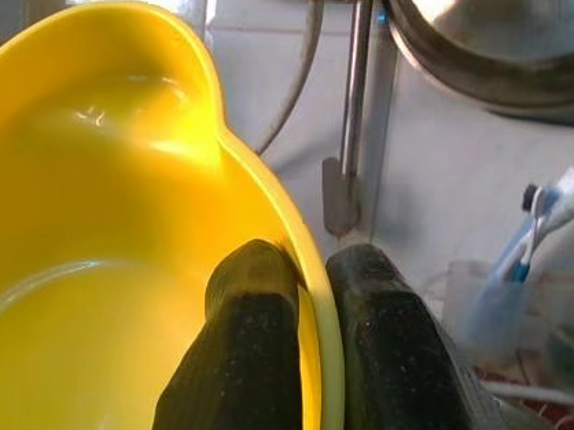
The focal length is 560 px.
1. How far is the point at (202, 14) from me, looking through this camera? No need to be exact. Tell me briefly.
22 in.
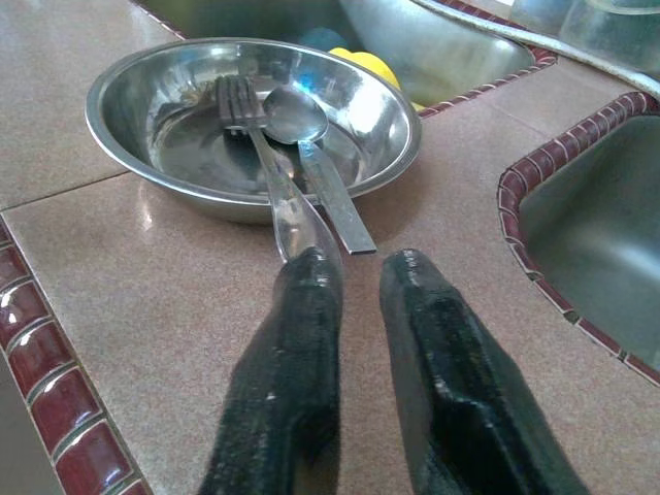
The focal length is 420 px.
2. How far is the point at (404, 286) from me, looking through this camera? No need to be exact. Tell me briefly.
3 in.
